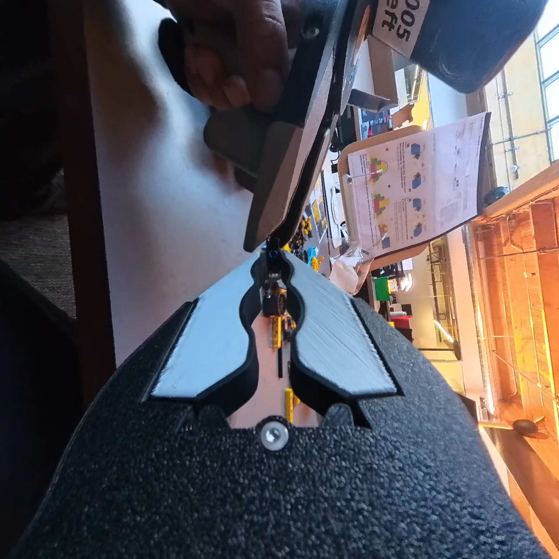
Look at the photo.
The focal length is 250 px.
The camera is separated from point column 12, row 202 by 46.7 centimeters.
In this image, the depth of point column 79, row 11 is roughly 13.4 centimeters.
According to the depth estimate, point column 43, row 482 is 14.0 centimeters from the camera.
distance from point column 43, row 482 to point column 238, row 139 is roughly 22.3 centimeters
